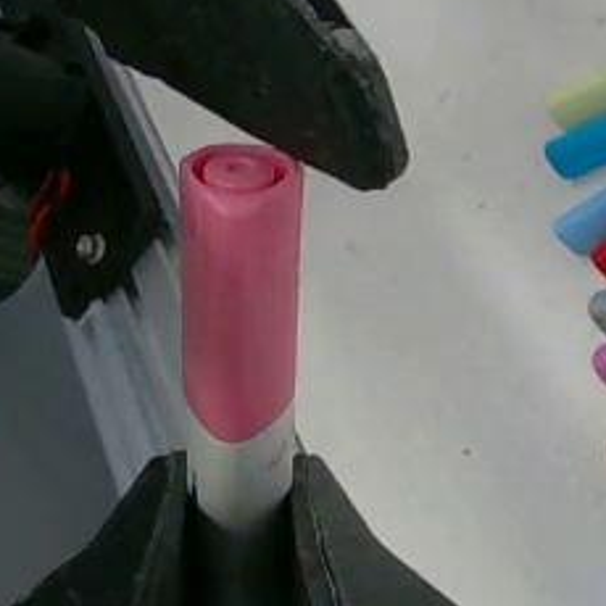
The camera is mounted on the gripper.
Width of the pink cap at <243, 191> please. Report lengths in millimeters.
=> 11 millimetres
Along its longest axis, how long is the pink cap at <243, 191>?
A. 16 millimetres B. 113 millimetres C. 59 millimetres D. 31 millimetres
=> D. 31 millimetres
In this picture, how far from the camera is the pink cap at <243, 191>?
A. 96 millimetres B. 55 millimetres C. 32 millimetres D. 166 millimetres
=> A. 96 millimetres
